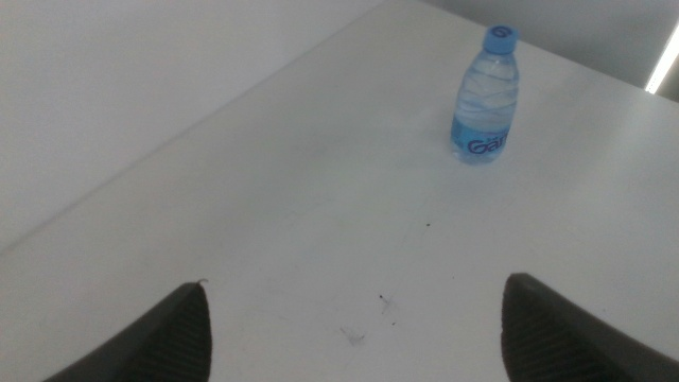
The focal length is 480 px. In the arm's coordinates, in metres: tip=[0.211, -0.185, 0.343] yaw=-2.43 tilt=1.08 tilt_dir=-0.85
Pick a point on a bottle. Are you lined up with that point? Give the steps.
Bottle: at (489, 88)
Where the gripper would land, going straight down: below the picture
Gap right in the picture ≈ 0.146 m
Gap up in the picture ≈ 0.344 m
Picture right, in the arm's axes = (cos(yaw), sin(yaw)) = (cos(-2.43), sin(-2.43)) = (-0.757, -0.653)
Picture up, in the arm's axes = (-sin(yaw), cos(yaw)) = (0.653, -0.757)
Move = gap right × picture right + gap up × picture up = 0.146 × (-0.757, -0.653) + 0.344 × (0.653, -0.757) = (0.114, -0.356) m
New position = tip + move = (0.211, -0.185) + (0.114, -0.356) = (0.325, -0.541) m
Distance to move = √(0.114² + (-0.356)²) = 0.374 m
Lined up (within 0.02 m)? 0.374 ≥ 0.02, so no
